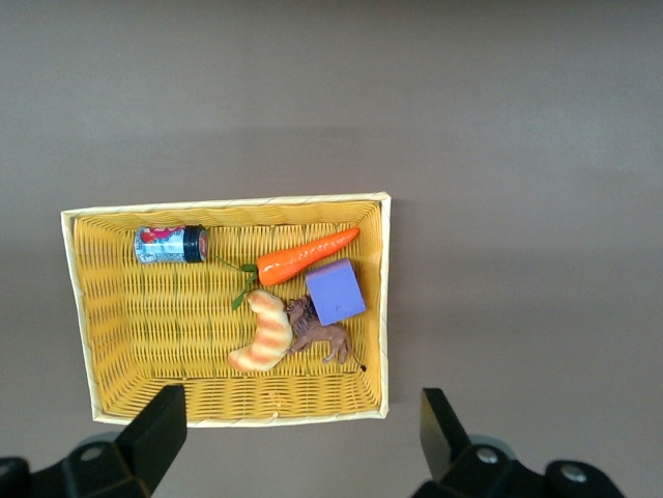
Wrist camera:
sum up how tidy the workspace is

Pretty tidy, the grey surface is mostly clear. All the loose items are gathered in one container left of center, with most of them bunched toward its right side and the lower left of it empty.

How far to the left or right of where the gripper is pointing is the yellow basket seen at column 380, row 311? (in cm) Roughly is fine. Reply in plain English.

The horizontal offset in the image from the tool tip to the yellow basket seen at column 380, row 311 is 7 cm to the right.

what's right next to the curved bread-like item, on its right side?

A brown toy animal that looks like a lion is next to it.

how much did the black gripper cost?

Can't tell the gripper's price from a photo.

